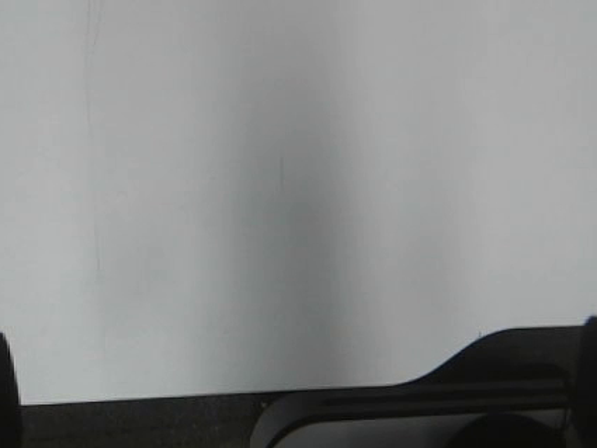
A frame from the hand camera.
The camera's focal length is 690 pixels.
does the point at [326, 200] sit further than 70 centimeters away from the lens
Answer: no
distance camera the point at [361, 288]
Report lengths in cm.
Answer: around 32.2 centimeters
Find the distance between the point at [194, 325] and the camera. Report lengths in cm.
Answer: around 31.1 centimeters
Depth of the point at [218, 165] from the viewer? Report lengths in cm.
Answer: around 31.2 centimeters
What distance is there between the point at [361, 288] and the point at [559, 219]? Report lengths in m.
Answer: around 0.103 meters
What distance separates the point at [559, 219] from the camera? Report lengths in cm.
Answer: around 33.4 centimeters
